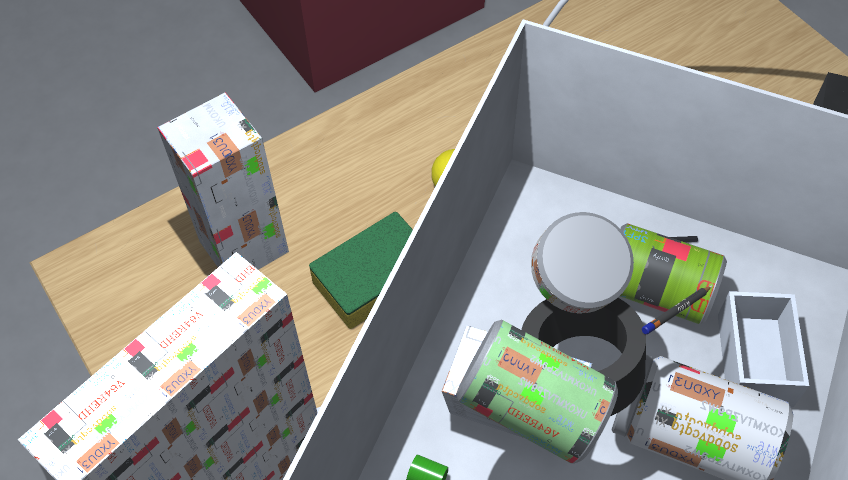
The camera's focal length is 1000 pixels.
the can located at [672, 273] depth estimate: 39.0 in
the box located at [226, 182] depth: 37.1 in
the jar located at [707, 422] depth: 35.1 in
